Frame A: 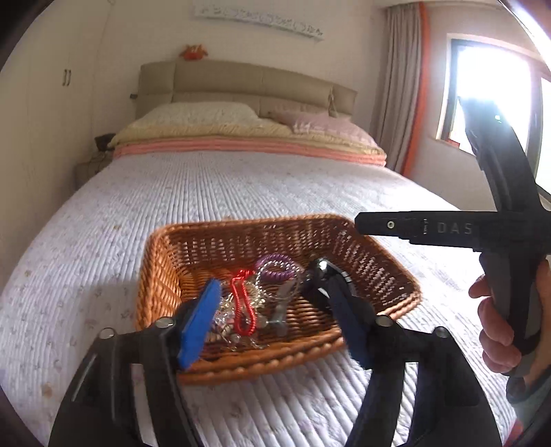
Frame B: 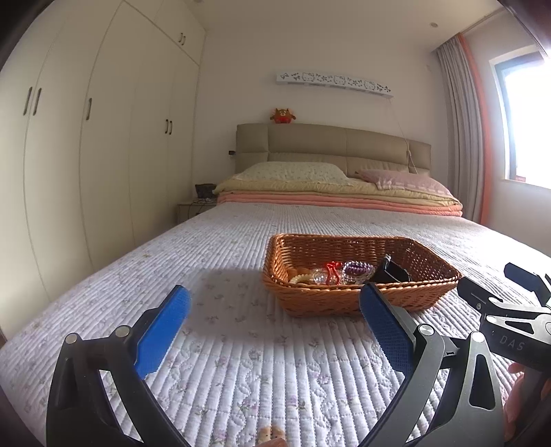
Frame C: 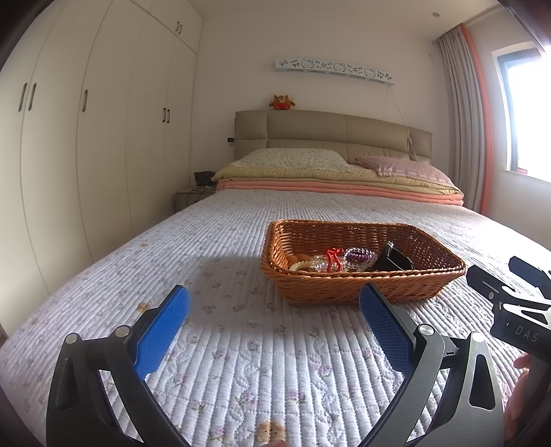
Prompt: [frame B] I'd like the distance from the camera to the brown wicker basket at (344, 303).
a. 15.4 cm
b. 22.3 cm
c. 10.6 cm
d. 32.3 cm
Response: b

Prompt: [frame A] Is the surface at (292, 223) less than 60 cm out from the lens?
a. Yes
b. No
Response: a

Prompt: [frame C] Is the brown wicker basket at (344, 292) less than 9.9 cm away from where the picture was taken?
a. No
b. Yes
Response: a

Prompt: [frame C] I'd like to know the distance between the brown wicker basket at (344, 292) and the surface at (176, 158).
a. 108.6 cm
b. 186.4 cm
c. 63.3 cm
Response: b

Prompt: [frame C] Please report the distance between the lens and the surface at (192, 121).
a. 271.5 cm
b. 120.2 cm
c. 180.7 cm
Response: c

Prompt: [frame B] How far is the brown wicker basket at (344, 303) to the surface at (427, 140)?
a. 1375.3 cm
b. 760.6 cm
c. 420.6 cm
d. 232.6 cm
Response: d

